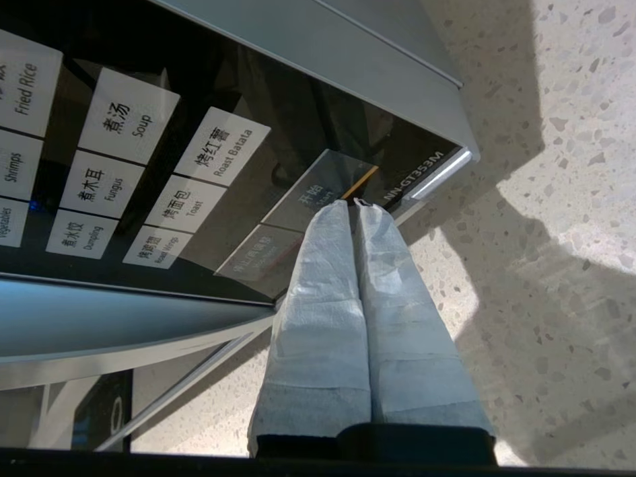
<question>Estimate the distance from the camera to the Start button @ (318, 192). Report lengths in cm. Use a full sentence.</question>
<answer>By my estimate, the Start button @ (318, 192) is 14.1 cm from the camera.</answer>
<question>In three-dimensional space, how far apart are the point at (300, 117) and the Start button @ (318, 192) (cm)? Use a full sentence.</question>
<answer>The point at (300, 117) and the Start button @ (318, 192) sit about 3.3 cm from each other.</answer>
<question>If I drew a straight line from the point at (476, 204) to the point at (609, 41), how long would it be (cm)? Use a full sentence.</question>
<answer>The direct distance between the point at (476, 204) and the point at (609, 41) works out to 7.4 cm.</answer>
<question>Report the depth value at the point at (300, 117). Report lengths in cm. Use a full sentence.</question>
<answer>The distance from the camera to the point at (300, 117) is 11.2 cm.</answer>
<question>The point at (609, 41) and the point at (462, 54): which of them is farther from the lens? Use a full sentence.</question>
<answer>Between the point at (609, 41) and the point at (462, 54), the object deeper in the scene is the point at (462, 54).</answer>
